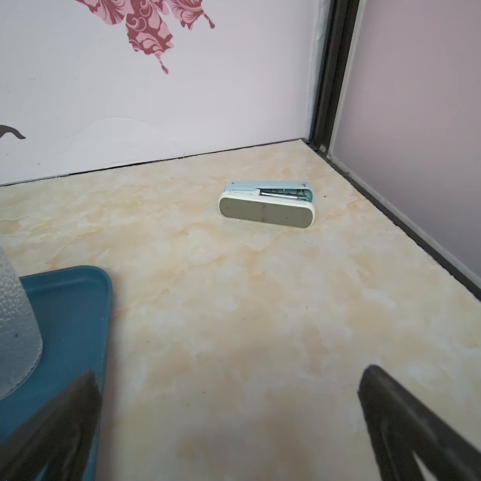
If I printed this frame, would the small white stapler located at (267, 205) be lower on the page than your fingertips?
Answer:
No.
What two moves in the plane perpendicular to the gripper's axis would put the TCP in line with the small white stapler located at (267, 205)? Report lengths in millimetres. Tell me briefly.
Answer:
Go 38 millimetres right and 21 millimetres down.
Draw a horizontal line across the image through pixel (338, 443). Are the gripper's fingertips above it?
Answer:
Yes.
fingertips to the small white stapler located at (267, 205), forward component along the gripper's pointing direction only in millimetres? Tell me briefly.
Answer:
Something like 217 millimetres.
